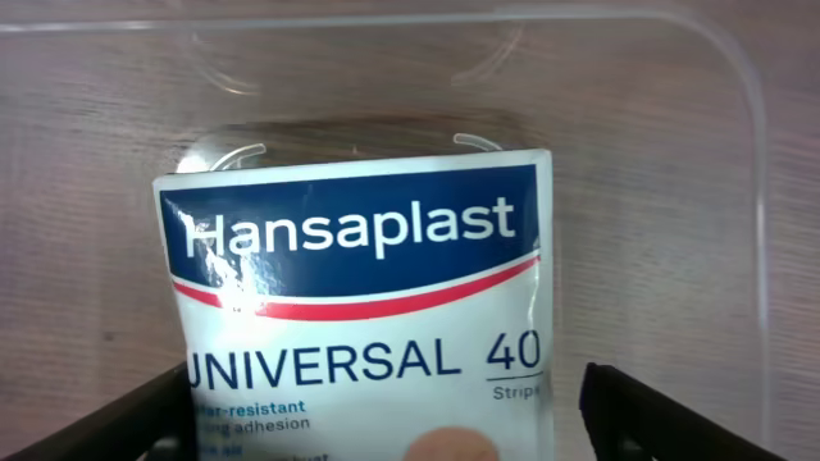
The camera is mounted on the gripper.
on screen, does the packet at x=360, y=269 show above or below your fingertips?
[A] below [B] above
B
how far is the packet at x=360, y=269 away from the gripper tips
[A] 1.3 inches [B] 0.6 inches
A
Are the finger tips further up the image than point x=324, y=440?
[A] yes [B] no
A
